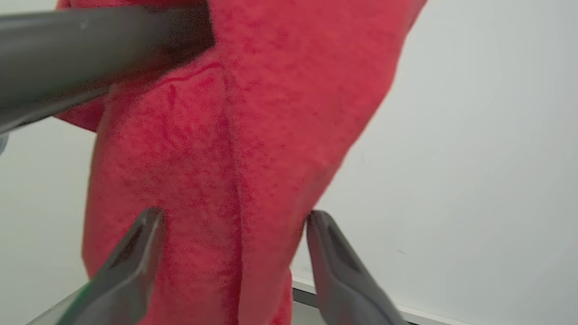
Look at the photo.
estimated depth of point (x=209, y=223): 11.0 cm
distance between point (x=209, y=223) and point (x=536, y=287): 71.0 cm
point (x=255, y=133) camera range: 9.3 cm
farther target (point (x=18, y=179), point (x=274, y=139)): point (x=18, y=179)
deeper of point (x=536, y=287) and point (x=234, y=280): point (x=536, y=287)
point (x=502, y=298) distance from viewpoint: 66.8 cm
